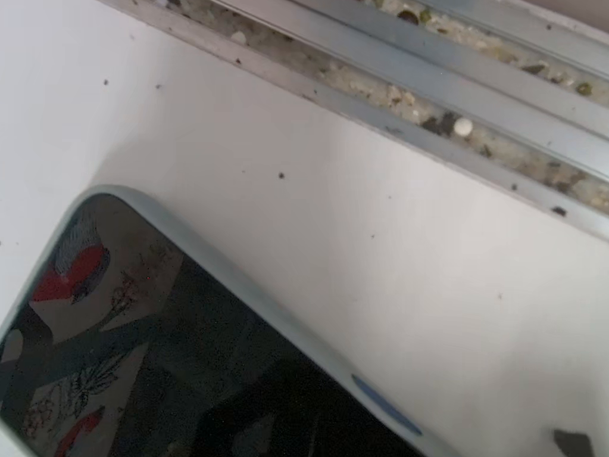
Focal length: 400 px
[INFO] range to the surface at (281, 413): 4.0 in
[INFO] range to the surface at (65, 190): 5.5 in
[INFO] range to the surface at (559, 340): 3.5 in
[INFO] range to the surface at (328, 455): 3.8 in
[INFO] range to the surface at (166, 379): 4.4 in
